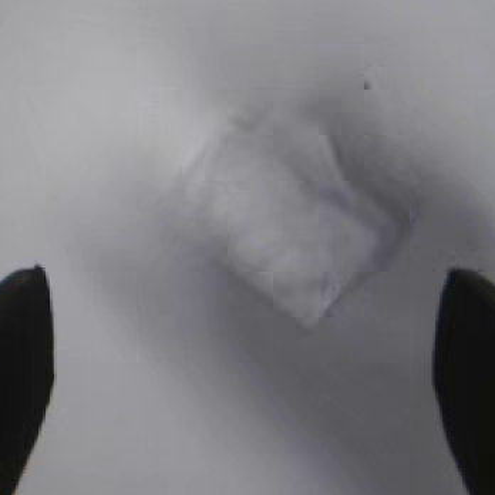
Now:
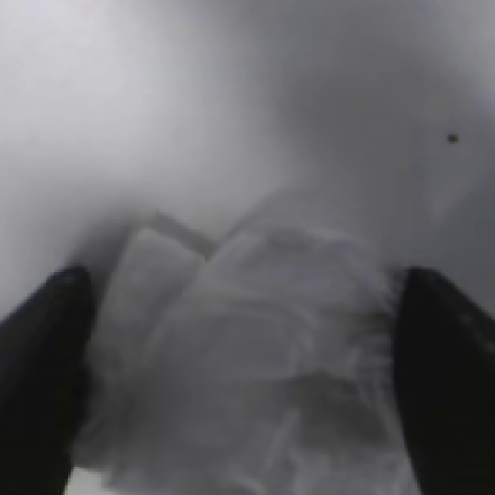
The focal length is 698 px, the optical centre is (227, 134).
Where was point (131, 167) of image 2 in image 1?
[190, 119]
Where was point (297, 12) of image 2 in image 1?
[285, 46]
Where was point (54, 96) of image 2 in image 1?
[156, 76]
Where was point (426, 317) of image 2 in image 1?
on the gripper
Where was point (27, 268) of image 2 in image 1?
[126, 170]
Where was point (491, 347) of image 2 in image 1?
on the gripper
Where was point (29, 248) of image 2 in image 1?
[129, 158]
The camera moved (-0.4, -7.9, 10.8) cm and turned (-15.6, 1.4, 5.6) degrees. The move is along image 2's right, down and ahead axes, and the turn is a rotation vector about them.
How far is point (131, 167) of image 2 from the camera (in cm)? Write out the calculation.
In image 1: (190, 119)
Lens distortion: small
With the camera's turn undone = (190, 119) rotated by (15.6, -1.4, -5.6) degrees = (160, -72)
Shift in y = -72 − 167 = -239 px
Pixels from centre = -72 − 134 = -206 px
Depth = (focal length × move down − pixels from centre × move ahead) ÷ shift = (698 × (-7.9) − (-206) × 10.8) ÷ (-239) = (-5514.2 − (-2224.8)) ÷ (-239) = -3289.4 ÷ (-239) = 13.8 cm
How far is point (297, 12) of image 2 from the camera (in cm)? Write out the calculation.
In image 1: (285, 46)
Lens distortion: small
With the camera's turn undone = (285, 46) rotated by (15.6, -1.4, -5.6) degrees = (252, -164)
Shift in y = -164 − 12 = -176 px
Pixels from centre = -164 − 134 = -298 px
Depth = (focal length × move down − pixels from centre × move ahead) ÷ shift = (698 × (-7.9) − (-298) × 10.8) ÷ (-176) = (-5514.2 − (-3218.4)) ÷ (-176) = -2295.8 ÷ (-176) = 13.0 cm
